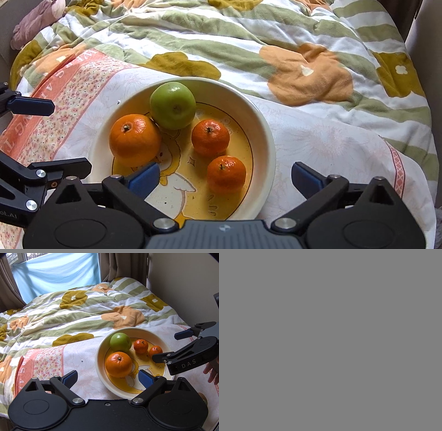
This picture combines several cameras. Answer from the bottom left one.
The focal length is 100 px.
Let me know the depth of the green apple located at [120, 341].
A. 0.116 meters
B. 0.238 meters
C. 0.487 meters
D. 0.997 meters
B
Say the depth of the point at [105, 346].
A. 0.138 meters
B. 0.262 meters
B
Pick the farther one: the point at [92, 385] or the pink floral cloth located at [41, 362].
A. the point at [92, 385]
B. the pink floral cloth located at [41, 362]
B
